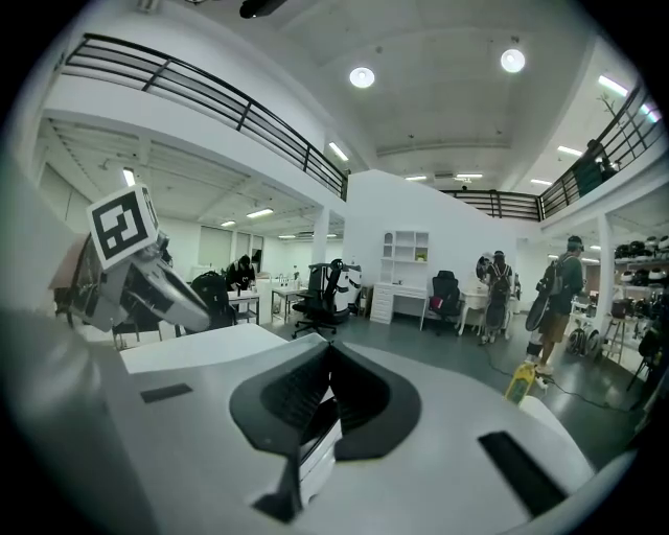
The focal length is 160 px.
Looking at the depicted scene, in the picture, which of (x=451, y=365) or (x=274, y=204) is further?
(x=274, y=204)

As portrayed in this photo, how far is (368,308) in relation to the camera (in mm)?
3216

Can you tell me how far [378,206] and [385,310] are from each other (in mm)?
2394

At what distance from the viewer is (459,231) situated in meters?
2.69

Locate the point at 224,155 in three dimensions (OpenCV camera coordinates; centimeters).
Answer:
(-153.4, -151.6, 163.9)

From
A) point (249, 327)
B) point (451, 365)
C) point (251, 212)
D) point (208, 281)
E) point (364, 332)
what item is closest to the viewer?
point (249, 327)

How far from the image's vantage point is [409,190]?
320.1cm

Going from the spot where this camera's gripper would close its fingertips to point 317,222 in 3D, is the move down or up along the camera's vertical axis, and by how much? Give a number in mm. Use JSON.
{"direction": "up", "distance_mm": 1033}

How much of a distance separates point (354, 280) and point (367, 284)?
375 millimetres

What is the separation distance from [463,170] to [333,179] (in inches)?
247.95

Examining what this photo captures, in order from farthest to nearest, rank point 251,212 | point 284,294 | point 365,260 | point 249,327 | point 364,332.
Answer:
1. point 251,212
2. point 365,260
3. point 284,294
4. point 364,332
5. point 249,327

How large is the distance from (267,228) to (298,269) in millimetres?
2279

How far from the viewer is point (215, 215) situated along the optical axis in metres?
4.63

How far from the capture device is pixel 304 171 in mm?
2969

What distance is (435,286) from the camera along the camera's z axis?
9.113 ft

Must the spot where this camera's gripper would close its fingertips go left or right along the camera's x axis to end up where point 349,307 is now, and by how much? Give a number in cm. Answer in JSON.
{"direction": "right", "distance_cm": 31.0}

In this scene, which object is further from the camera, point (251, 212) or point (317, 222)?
point (251, 212)

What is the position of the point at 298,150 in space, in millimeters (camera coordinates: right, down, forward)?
(-774, -2400, 2846)

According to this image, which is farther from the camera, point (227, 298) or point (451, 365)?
point (451, 365)

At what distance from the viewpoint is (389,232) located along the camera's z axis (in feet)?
10.71

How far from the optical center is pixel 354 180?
3.99 meters

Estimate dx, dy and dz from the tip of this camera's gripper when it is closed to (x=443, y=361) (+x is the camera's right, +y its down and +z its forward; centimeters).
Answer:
(140.1, 118.8, 148.4)

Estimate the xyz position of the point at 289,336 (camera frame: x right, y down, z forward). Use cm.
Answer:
(-66.5, 104.7, 209.8)

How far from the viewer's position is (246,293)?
92.64 inches

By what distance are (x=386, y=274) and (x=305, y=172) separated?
9.029 feet

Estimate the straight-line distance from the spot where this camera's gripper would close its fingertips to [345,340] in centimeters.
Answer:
229.8

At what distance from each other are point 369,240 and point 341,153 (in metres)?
4.48
